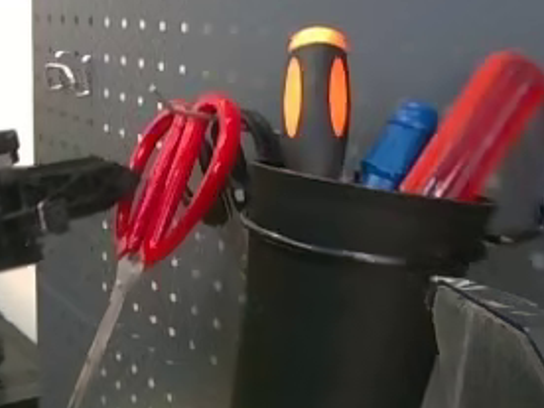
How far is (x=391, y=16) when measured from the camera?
34.3 centimetres

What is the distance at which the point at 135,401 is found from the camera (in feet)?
1.795

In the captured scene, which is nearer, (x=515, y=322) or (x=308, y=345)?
(x=515, y=322)

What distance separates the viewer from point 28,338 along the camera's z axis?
1.082m

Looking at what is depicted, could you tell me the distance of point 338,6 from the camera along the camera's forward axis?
1.200ft

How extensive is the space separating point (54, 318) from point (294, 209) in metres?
0.467

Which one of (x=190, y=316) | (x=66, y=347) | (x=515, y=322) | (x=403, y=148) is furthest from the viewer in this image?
(x=66, y=347)

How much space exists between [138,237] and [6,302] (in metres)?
0.846

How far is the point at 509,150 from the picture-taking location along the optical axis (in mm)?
304

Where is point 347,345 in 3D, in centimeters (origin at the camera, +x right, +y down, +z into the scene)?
(2.3, 4.3, 24.4)

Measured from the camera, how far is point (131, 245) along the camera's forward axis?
0.375 metres

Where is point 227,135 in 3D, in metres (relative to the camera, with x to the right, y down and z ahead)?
(-0.020, -0.030, 0.351)

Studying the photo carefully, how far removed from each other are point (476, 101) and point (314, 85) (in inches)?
2.16

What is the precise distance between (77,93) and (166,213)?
0.255m

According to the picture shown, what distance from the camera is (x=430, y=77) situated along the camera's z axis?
330mm

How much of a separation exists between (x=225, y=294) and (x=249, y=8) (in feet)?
0.513

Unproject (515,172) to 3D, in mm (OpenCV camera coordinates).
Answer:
(86, -11, 302)

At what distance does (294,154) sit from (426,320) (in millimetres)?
78

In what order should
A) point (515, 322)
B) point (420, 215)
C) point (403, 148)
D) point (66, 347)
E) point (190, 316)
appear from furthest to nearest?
1. point (66, 347)
2. point (190, 316)
3. point (403, 148)
4. point (420, 215)
5. point (515, 322)

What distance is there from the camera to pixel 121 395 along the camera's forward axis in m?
0.564

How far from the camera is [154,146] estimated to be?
392 mm

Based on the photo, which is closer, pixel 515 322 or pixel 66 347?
pixel 515 322
